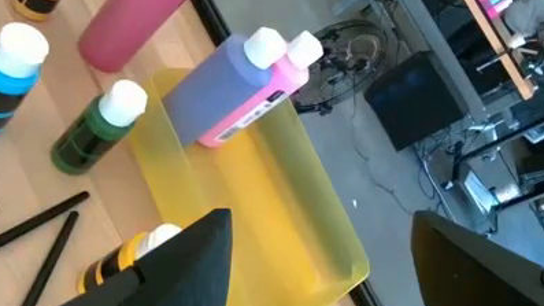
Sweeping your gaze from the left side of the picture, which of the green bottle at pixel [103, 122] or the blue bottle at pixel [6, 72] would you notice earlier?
the blue bottle

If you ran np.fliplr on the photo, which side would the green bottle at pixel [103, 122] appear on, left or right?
right

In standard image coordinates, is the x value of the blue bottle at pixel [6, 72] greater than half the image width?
no

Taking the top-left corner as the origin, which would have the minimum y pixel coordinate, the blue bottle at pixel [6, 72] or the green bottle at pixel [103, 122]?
the blue bottle

